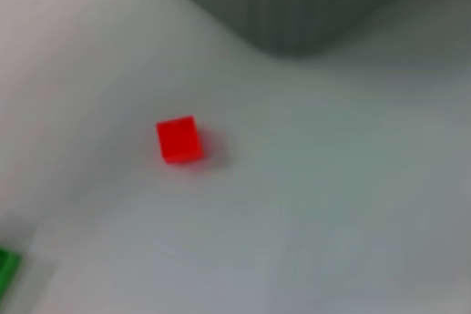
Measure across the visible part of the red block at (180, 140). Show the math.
Physical size: about 1.9 cm
Opposite edges: (176, 118), (185, 164)
Size in pixels = sqrt((185 - 176)^2 + (164 - 118)^2) = 47 px
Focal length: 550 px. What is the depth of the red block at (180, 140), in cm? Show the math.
Depth = focal length * physical size / size in pixels = 550 * 1.9 / 47 = 22.2 cm
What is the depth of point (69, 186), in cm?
22.9
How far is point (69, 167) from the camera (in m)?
0.231
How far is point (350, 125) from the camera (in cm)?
23.8
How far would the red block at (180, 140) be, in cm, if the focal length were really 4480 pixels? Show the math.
Depth = focal length * physical size / size in pixels = 4480 * 1.9 / 47 = 181.1 cm
